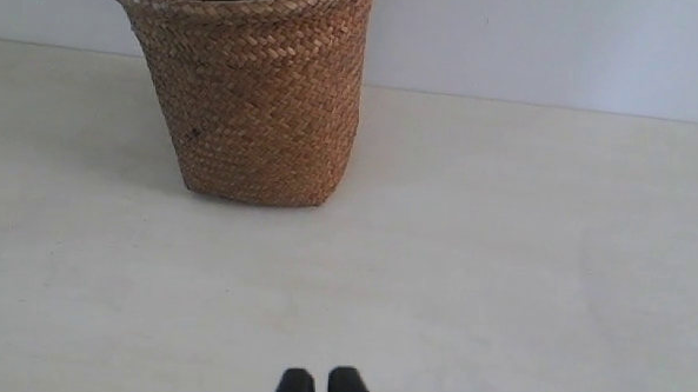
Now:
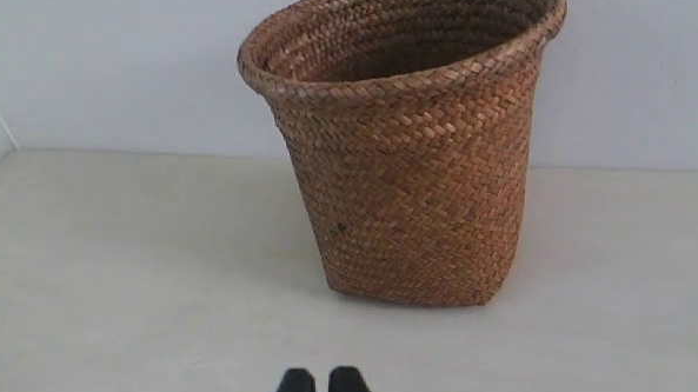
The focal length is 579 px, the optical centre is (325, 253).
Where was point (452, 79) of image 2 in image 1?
[291, 9]
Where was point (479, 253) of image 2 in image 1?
[316, 162]
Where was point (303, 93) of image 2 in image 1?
[157, 6]
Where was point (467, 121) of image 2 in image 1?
[306, 46]
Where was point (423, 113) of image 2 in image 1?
[266, 36]
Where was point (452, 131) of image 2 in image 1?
[292, 54]
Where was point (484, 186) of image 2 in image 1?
[320, 104]
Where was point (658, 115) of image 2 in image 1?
[470, 49]
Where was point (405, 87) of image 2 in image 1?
[250, 12]
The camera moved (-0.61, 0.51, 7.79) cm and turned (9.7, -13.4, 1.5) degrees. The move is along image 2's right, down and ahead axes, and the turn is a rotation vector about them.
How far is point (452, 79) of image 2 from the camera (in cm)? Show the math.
Match in image 1: (291, 9)
Lens distortion: small
With the camera's turn undone = (291, 9) rotated by (-9.7, 13.4, -1.5) degrees = (421, 115)
Shift in y = 115 - 79 = 36 px
Pixels from centre = 115 - 253 = -138 px
Depth = (focal length * move down - pixels from centre * move ahead) / shift = (579 * 0.51 - (-138) * 7.79) / 36 = (295.29 - (-1075.02)) / 36 = 1370.31 / 36 = 38.1 cm
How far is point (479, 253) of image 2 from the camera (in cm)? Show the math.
Match in image 1: (316, 162)
Lens distortion: small
With the camera's turn undone = (316, 162) rotated by (-9.7, 13.4, -1.5) degrees = (452, 259)
Shift in x = 452 - 479 = -27 px
Pixels from centre = 452 - 325 = 127 px
Depth = (focal length * move right - pixels from centre * move ahead) / shift = (579 * (-0.61) - 127 * 7.79) / (-27) = (-353.19 - 989.33) / (-27) = -1342.52 / (-27) = 49.7 cm
